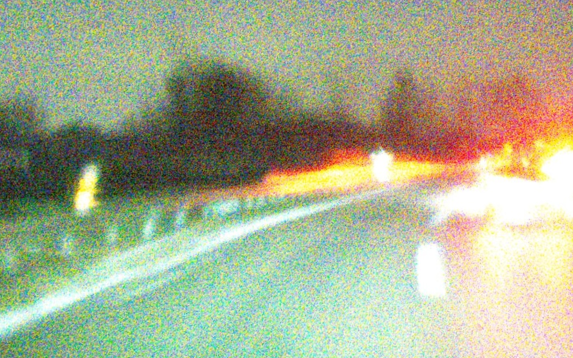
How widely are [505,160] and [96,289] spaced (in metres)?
11.5

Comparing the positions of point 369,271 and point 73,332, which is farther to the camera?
point 369,271

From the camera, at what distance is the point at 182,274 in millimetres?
12592

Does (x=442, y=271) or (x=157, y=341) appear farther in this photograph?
(x=442, y=271)

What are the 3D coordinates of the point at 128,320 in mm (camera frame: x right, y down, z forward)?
(-1467, 1256, 9101)

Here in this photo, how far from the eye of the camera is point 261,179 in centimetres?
4447

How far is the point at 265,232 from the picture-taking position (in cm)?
2016

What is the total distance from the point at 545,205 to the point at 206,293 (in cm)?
1097

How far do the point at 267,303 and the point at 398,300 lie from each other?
1.52m

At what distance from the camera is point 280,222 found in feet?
76.1

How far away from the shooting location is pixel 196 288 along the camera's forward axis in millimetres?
11389

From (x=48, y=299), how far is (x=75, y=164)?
3799 mm

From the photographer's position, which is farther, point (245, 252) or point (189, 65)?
point (189, 65)

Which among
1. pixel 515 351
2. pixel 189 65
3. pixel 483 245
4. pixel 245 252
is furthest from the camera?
pixel 189 65

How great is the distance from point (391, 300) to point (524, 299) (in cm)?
162

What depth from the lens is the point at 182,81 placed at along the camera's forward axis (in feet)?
179

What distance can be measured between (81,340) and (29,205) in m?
22.7

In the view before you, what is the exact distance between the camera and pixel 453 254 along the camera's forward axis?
1549 cm

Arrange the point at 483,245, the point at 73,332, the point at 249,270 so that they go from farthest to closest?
1. the point at 483,245
2. the point at 249,270
3. the point at 73,332

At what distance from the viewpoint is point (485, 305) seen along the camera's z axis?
10.3 meters

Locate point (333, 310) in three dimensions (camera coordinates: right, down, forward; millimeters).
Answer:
(489, 1291, 9893)

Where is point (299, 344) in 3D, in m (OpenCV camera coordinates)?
(0.11, 1.33, 8.10)

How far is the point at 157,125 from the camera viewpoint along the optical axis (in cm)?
4610
